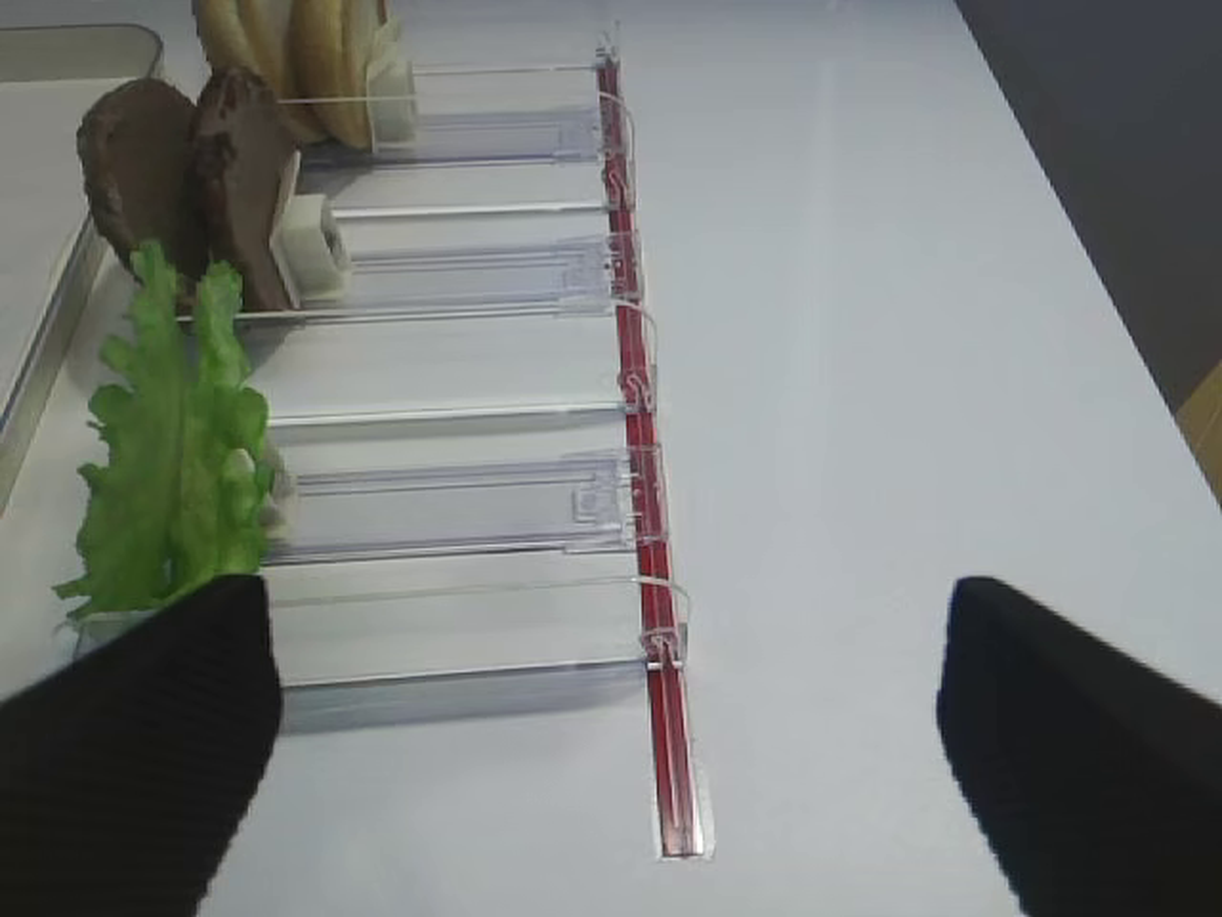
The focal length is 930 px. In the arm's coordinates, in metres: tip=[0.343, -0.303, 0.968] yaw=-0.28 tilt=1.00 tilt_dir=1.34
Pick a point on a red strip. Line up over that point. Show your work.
Red strip: pixel (638, 495)
Spot straight below the gripper: (650, 877)
Error right in the image ≈ -0.002 m
Error up in the image ≈ 0.127 m
Image right, in the arm's axes = (cos(yaw), sin(yaw)) = (cos(-0.28), sin(-0.28)) = (0.961, -0.276)
Image up, in the arm's axes = (-sin(yaw), cos(yaw)) = (0.276, 0.961)
Move = error right · image right + error up · image up = -0.002 · (0.961, -0.276) + 0.127 · (0.276, 0.961) = (0.033, 0.123) m
New position = tip + move = (0.343, -0.303) + (0.033, 0.123) = (0.376, -0.180) m
Distance to move = √(0.033² + 0.123²) = 0.127 m
Lined up before moving (within 0.02 m)? 0.127 ≥ 0.02, so no
